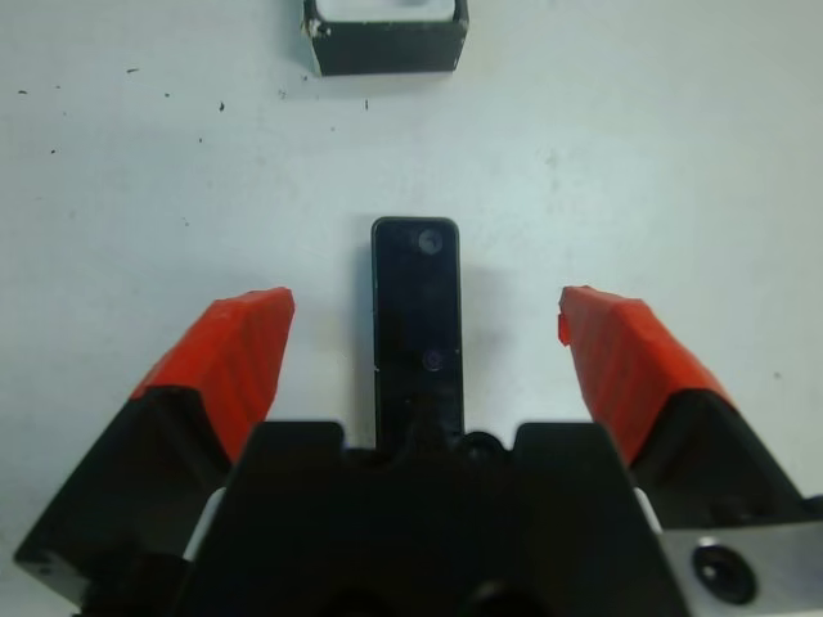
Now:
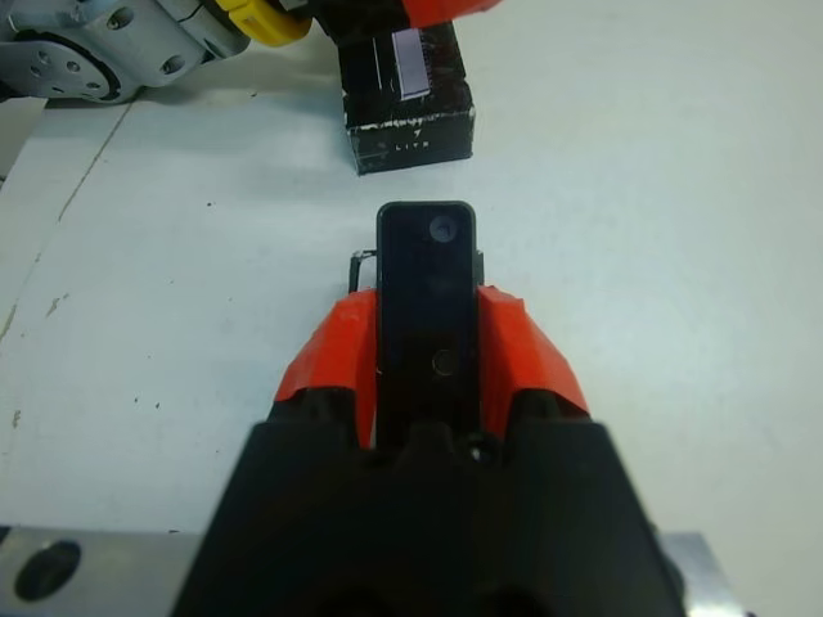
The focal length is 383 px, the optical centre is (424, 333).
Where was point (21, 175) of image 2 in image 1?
out of view
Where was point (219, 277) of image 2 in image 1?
out of view
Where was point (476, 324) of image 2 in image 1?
moved
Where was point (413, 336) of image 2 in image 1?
moved
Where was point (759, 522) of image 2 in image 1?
[691, 51]
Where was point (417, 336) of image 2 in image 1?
moved
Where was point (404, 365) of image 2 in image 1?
moved
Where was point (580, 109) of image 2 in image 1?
out of view
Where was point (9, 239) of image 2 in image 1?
out of view
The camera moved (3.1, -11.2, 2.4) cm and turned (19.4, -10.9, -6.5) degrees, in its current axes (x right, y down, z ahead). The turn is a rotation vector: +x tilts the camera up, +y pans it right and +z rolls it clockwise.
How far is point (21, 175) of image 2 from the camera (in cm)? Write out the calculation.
In image 1: out of view, so can't triangulate
Depth ≈ 18.9 cm
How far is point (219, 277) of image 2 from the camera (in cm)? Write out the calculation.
In image 1: out of view, so can't triangulate
Depth ≈ 16.8 cm
